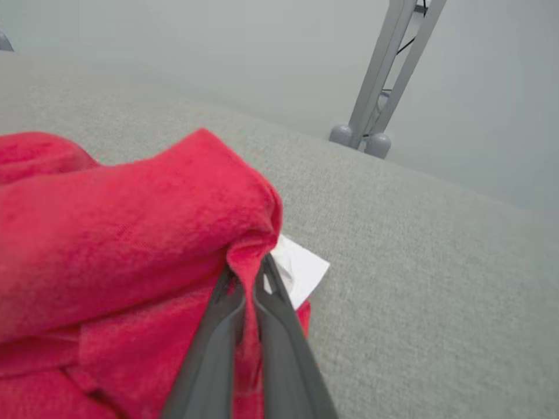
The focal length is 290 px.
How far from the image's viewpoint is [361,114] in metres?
0.563

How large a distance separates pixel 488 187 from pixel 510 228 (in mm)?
360

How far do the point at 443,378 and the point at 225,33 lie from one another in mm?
597

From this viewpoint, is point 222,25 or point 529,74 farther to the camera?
point 222,25

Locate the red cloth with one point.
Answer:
(48, 251)

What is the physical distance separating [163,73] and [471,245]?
2.182 ft

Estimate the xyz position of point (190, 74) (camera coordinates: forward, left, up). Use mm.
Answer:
(620, 192, 290)

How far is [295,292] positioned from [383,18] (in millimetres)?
466

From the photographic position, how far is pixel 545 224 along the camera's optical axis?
0.896 ft

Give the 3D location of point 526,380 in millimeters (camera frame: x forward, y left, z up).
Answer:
(159, -135, -93)

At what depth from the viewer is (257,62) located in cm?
55.7

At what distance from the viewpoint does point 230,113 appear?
1.074 ft

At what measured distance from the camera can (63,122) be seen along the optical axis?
0.261 metres

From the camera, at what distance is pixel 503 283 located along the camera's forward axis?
20.7cm

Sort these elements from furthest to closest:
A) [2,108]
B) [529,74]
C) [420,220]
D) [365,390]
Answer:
[529,74] > [2,108] > [420,220] > [365,390]

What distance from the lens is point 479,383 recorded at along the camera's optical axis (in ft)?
0.502

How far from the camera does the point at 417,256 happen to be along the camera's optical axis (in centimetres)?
20.9

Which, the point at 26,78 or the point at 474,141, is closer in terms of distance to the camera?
the point at 26,78
